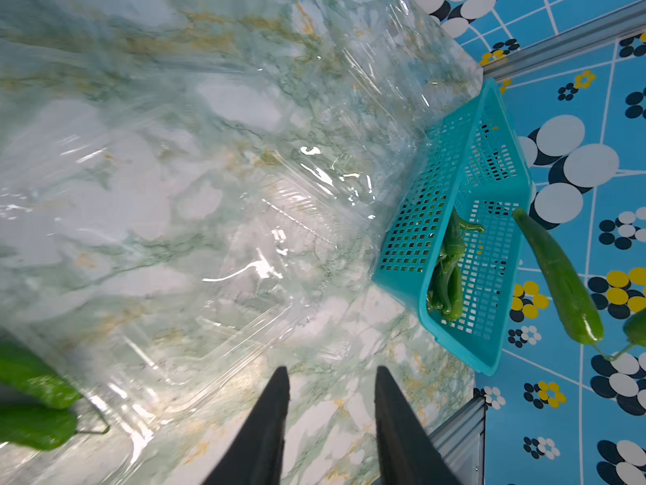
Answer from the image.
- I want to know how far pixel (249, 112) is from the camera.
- I'd estimate 261 mm.
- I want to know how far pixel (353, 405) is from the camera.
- I'd estimate 378 mm.
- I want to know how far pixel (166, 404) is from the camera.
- I'd estimate 235 mm.
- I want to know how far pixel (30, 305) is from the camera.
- I'd estimate 181 mm.
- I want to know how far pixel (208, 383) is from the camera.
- I'd estimate 255 mm.
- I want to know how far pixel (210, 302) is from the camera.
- I'd estimate 251 mm.
